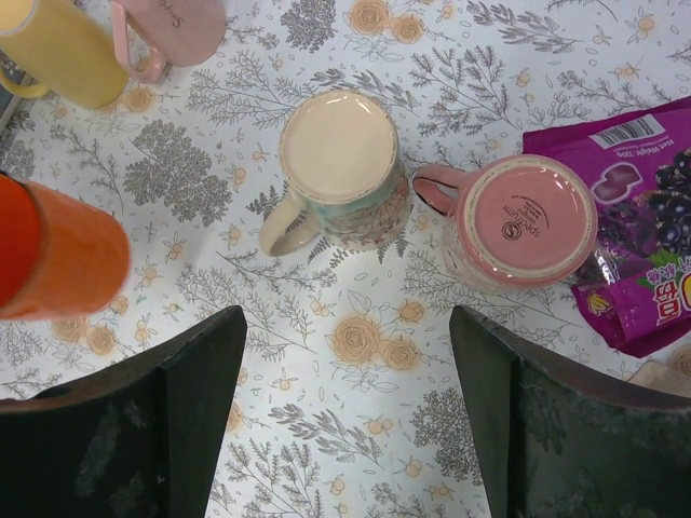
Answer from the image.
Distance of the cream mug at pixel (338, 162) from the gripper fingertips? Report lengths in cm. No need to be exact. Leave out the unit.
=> 14
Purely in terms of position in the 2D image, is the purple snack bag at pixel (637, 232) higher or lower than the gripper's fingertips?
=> higher
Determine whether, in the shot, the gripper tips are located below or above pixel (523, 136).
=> below
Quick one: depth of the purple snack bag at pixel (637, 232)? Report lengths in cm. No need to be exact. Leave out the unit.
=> 29
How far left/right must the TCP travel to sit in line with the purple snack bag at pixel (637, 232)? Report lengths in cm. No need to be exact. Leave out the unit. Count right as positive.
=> +20
